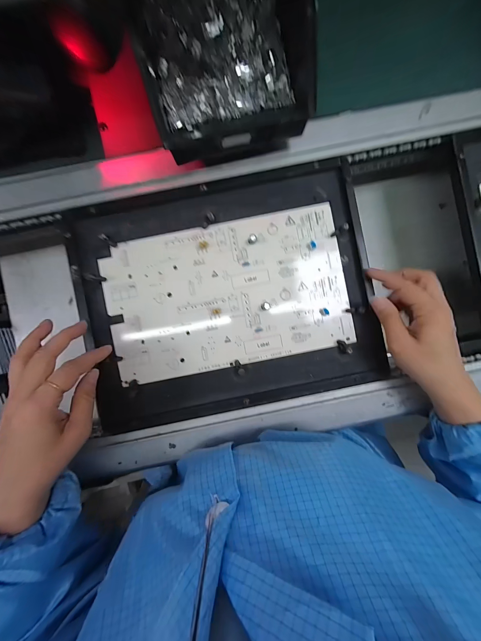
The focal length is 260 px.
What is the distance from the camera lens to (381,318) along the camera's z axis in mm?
294

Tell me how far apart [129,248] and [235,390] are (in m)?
0.218

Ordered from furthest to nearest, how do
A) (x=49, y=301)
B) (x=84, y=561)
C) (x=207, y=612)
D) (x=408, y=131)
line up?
1. (x=49, y=301)
2. (x=408, y=131)
3. (x=84, y=561)
4. (x=207, y=612)

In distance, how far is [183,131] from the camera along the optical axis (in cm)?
28.4

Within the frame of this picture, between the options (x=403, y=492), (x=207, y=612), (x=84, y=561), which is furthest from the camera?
(x=84, y=561)

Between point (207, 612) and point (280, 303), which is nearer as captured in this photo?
point (207, 612)

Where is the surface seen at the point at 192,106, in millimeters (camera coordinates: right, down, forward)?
(-50, -227, 280)

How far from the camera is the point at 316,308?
0.327 meters

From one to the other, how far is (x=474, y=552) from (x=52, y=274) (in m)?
0.572

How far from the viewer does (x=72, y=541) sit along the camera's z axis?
0.268m

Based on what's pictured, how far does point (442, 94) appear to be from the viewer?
1.050 feet

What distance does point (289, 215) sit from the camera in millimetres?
325

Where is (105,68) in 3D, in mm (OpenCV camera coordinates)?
(-160, -298, 312)

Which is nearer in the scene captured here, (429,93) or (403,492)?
(403,492)

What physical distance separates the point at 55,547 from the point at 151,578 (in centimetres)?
10.6

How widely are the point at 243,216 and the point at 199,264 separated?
8.0cm

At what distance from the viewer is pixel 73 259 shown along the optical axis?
32.2cm

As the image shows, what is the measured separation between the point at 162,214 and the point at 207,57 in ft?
0.544

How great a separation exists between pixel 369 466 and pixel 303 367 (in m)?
0.132

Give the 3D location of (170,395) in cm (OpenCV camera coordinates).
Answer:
(-8.6, 9.3, 32.5)

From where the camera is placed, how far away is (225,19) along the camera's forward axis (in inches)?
10.77

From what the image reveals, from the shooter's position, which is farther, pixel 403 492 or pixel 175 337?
pixel 175 337

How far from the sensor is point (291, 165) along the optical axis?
31.7 cm
